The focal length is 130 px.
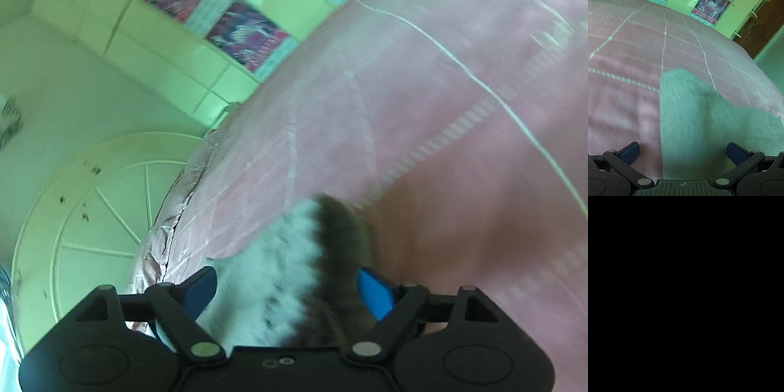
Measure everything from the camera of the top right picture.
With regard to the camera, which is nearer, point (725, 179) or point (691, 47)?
point (725, 179)

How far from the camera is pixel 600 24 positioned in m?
0.290

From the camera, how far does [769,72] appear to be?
235.7 centimetres

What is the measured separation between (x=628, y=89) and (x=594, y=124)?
8.3 centimetres

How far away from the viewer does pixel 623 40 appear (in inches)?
11.36

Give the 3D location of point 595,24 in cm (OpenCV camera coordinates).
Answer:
(-26.0, -22.3, 28.0)

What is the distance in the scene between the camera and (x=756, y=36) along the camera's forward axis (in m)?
2.188

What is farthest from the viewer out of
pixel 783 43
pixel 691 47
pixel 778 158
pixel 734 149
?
pixel 783 43

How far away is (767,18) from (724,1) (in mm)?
1210

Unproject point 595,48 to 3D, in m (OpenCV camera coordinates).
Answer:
(-0.189, -0.111, 0.222)

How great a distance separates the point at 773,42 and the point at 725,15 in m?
1.604

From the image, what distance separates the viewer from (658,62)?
29.4cm

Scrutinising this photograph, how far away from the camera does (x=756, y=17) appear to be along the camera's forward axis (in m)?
1.663

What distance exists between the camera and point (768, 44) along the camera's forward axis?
2.364 m

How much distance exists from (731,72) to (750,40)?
2311mm

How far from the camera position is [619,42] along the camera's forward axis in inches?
10.85

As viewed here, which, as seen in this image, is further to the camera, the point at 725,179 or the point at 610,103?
the point at 610,103

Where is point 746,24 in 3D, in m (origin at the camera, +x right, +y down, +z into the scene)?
(1.110, -1.388, 2.007)

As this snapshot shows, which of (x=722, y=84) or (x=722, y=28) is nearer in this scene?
(x=722, y=84)

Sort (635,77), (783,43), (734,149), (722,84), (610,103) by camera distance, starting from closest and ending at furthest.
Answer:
1. (734,149)
2. (610,103)
3. (635,77)
4. (722,84)
5. (783,43)

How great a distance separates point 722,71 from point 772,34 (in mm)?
2737

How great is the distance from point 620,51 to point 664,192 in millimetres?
286

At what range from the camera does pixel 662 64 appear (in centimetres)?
29.7
